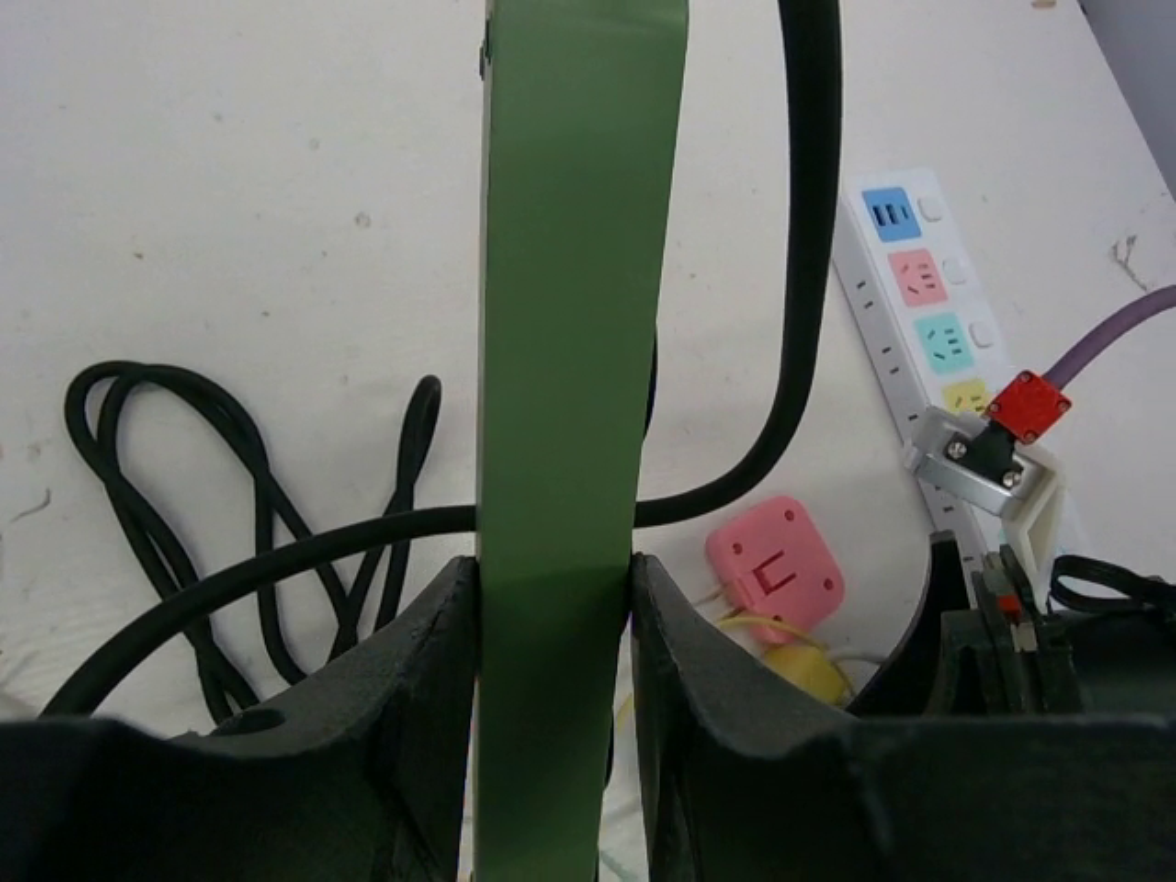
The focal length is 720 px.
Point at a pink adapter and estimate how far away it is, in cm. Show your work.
Pixel: (778, 570)
Opposite edges: (743, 515), (810, 627)
Span in pixels = √((810 - 743)² + (627 - 515)²) = 131 px
Actual span ≈ 6.4 cm
Depth = focal length × actual span / span in pixels = 720 × 6.4 / 131 = 35.2 cm
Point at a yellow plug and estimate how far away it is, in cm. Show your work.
Pixel: (798, 662)
Opposite edges: (774, 646), (844, 690)
Span in pixels = √((844 - 774)² + (690 - 646)²) = 83 px
Actual span ≈ 3.7 cm
Depth = focal length × actual span / span in pixels = 720 × 3.7 / 83 = 32.1 cm
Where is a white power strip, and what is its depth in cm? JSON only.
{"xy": [925, 320], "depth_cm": 41.2}
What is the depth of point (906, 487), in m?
0.413
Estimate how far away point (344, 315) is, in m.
0.334
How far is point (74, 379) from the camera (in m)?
0.286
